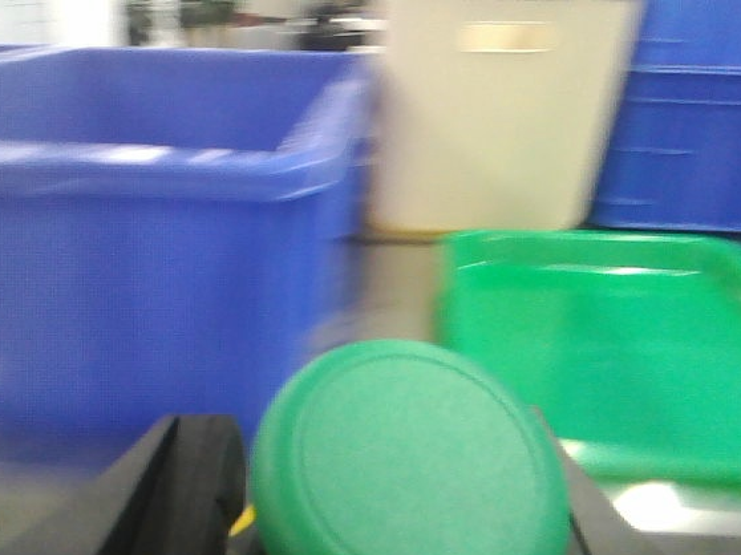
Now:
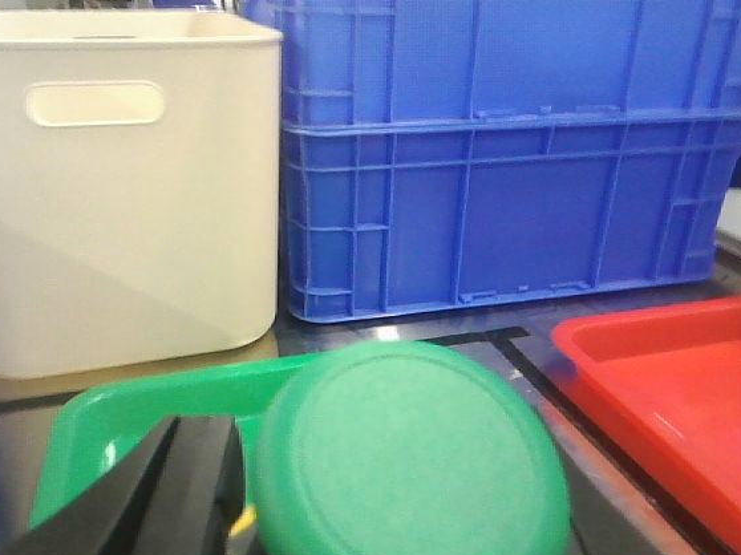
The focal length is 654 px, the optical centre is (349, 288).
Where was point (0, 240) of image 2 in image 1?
[420, 128]
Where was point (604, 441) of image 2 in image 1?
out of view
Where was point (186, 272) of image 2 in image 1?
[531, 166]
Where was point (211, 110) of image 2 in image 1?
[578, 46]
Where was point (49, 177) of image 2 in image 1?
[461, 87]
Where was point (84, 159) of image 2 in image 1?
[485, 76]
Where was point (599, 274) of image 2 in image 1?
out of view
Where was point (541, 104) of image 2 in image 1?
out of view
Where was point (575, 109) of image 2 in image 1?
out of view
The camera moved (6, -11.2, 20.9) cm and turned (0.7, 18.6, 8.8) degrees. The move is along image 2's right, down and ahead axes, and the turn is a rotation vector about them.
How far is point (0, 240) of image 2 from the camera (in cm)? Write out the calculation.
Same point in image 1: (420, 128)
Lens distortion: small
Corrected for the turn = (420, 128) rotated by (-0.7, -18.6, -8.8) degrees = (180, 140)
Shift in x = 180 - 0 = 180 px
Pixels from centre = 180 - 349 = -169 px
Depth = (focal length × move right - pixels from centre × move ahead) / shift = (654 × 6 - (-169) × 20.9) / 180 = (3924 - (-3532.1)) / 180 = 7456.1 / 180 = 41.4 cm
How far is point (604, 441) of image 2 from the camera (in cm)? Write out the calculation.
Same point in image 1: out of view, so can't triangulate
Estimated depth ≈ 41.8 cm
